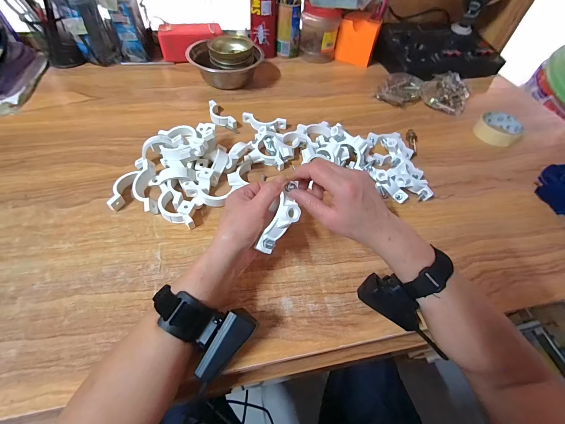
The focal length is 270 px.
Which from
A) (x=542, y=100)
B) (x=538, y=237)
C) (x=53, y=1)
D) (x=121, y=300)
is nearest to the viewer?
(x=121, y=300)

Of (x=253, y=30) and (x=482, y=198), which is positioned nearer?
(x=482, y=198)

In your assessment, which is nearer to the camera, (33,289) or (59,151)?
(33,289)

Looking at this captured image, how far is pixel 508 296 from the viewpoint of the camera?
0.357m

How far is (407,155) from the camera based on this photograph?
50.5 cm

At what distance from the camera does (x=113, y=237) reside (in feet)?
1.224

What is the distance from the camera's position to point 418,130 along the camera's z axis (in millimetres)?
564

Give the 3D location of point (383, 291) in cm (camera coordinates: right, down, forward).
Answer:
(11.3, 8.9, 30.0)

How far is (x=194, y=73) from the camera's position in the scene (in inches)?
25.94

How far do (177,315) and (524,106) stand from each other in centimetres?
88.5

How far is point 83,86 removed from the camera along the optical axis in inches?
23.83

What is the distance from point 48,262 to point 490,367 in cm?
52.8

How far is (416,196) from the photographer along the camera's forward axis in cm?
44.8

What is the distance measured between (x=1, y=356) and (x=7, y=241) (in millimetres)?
154

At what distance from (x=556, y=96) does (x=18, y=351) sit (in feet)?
3.897

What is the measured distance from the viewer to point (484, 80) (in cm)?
77.7

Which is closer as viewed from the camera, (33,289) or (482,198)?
(33,289)

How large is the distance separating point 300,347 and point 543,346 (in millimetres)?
958

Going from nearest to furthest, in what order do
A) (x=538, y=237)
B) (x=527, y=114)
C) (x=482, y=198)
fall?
1. (x=538, y=237)
2. (x=482, y=198)
3. (x=527, y=114)

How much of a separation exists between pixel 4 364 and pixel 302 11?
0.848m

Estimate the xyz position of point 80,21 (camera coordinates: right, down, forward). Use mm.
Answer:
(-435, -409, 580)

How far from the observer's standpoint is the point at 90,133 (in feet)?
1.639

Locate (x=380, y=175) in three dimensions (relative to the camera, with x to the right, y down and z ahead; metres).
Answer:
(0.157, -0.059, 0.431)
